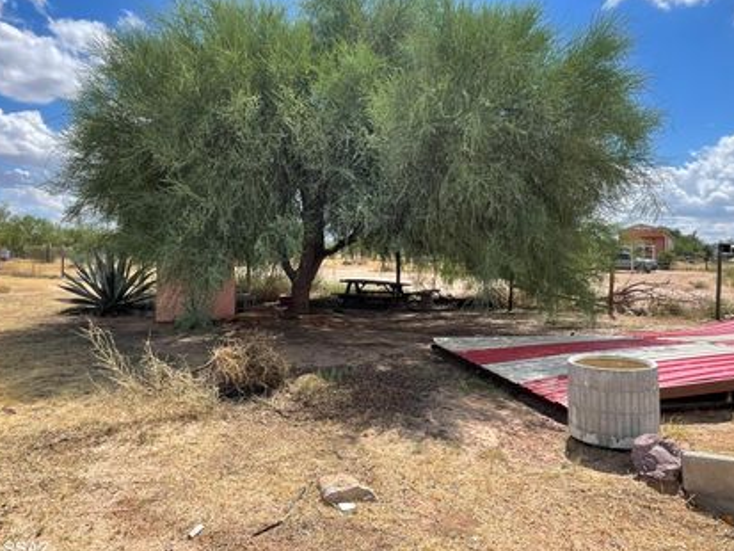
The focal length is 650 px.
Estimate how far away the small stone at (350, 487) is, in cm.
421.5
